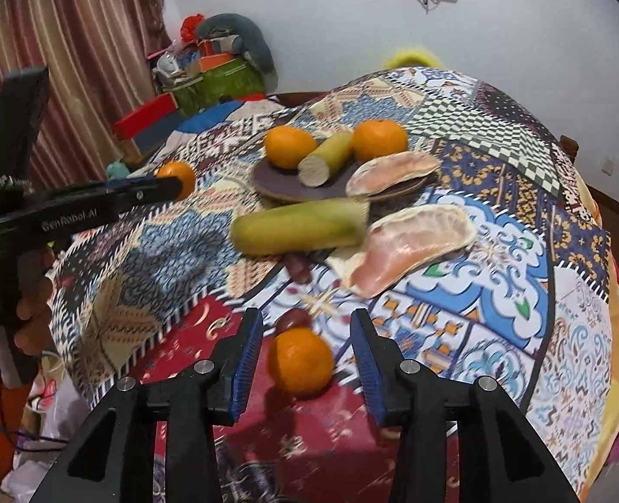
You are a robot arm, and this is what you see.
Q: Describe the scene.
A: A table covered with a colourful patchwork-patterned cloth holds oranges, peeled citrus segments and green cylindrical pieces, some of them on a dark plate. Black gripper jaws with blue inner pads are in the foreground, and another black gripper is at the left. Behind the table are a striped curtain, a pale wall and a pile of colourful items.
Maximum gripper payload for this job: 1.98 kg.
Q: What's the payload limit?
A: 1.98 kg
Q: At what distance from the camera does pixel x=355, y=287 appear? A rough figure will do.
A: 0.18 m
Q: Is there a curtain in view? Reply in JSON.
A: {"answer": "yes"}
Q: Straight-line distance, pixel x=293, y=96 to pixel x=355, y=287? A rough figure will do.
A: 0.95 m
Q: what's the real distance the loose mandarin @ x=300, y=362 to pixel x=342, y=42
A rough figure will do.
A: 1.54 m
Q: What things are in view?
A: Oranges, peeled citrus segments, green cylindrical pieces, small dark red fruits, a dark plate, a patterned cloth, a curtain and black grippers.
